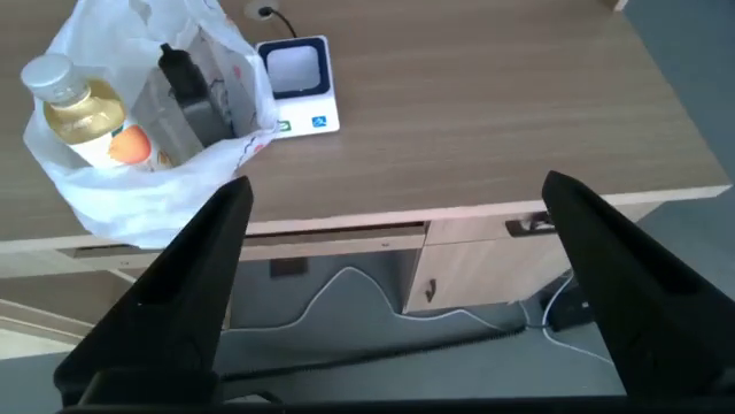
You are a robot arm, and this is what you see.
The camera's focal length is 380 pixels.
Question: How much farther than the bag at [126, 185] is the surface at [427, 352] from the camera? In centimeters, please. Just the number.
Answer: 68.0

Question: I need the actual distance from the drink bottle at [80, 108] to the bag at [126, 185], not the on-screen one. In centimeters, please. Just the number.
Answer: 8.0

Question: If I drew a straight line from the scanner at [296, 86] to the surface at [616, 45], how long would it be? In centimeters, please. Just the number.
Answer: 49.9

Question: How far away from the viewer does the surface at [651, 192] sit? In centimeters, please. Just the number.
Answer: 44.3

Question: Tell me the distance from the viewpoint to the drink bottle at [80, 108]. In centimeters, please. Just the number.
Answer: 32.6

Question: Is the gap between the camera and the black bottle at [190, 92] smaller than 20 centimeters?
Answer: No.

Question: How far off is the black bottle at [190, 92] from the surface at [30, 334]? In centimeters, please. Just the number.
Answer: 83.5

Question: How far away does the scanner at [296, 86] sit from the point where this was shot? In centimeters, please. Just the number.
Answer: 45.3

